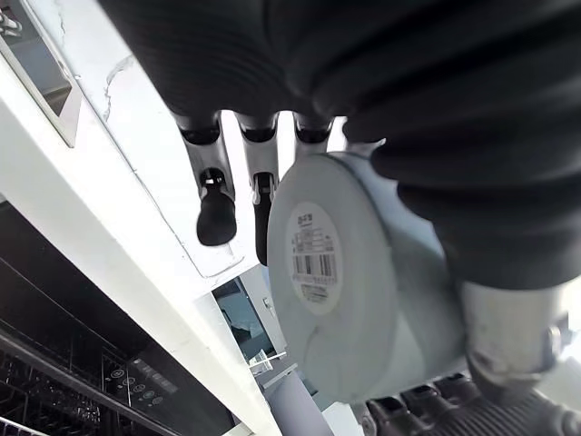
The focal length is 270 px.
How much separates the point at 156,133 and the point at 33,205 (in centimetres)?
51.9

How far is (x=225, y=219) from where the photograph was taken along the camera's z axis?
11.5 cm

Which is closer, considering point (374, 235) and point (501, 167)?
point (501, 167)

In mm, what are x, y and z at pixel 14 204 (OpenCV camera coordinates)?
(-174, -11, 167)

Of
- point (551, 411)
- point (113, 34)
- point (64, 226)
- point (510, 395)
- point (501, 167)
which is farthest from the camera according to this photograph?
point (113, 34)

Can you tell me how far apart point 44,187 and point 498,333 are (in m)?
0.237

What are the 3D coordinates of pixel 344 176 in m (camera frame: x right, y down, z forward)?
(0.014, -0.014, 0.083)

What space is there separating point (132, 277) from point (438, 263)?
251mm

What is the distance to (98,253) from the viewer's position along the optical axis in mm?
211

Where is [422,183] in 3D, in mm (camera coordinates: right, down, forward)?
(27, -9, 61)

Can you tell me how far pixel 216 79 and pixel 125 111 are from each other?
644 mm

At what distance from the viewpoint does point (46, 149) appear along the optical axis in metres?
0.170

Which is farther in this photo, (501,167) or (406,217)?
(406,217)

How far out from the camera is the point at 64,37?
48.1 cm

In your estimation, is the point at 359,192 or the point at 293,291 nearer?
the point at 359,192

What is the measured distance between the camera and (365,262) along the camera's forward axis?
7.9cm

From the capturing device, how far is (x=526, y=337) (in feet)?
0.209

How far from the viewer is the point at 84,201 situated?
0.191 meters

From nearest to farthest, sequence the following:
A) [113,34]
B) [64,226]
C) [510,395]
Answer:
1. [510,395]
2. [64,226]
3. [113,34]

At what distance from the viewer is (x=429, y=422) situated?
12.3cm

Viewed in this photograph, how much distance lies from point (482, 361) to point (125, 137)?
0.714m

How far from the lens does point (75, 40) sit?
19.27 inches

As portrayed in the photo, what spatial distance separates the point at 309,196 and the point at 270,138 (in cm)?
4.7
